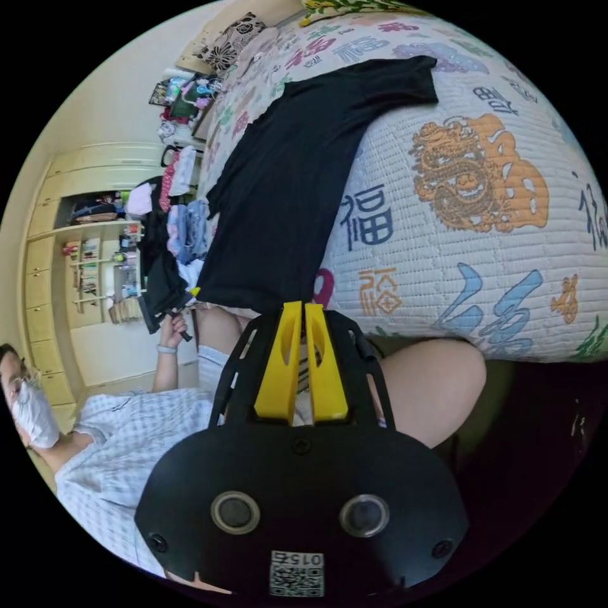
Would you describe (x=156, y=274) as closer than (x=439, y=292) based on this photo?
No

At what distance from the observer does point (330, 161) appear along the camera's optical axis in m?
0.23

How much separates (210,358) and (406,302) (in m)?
0.57

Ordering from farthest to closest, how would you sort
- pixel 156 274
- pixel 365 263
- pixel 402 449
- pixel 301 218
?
pixel 156 274 > pixel 301 218 > pixel 365 263 > pixel 402 449

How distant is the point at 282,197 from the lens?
1.037 feet

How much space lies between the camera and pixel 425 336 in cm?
20.8

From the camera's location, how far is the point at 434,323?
180mm

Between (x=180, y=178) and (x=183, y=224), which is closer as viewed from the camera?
(x=183, y=224)

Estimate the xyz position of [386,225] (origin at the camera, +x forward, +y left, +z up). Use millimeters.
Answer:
(201, -104, 107)

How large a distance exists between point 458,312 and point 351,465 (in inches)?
7.91

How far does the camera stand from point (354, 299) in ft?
0.81

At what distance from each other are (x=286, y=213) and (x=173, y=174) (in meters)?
1.95

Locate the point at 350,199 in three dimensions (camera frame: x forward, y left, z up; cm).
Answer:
(23.1, -6.8, 16.2)

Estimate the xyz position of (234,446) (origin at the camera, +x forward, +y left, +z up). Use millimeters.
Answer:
(43, 22, -43)

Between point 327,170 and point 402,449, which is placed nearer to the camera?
point 402,449

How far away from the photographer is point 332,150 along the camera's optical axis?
8.80 inches

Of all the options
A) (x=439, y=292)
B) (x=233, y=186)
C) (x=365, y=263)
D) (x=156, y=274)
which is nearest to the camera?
(x=439, y=292)

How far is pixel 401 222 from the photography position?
18.7 cm

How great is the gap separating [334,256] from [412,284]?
0.413ft

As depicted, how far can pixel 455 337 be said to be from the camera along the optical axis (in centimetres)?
17.5

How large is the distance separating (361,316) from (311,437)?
22.1 centimetres

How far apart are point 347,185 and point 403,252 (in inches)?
5.40

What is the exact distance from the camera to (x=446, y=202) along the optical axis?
143 millimetres
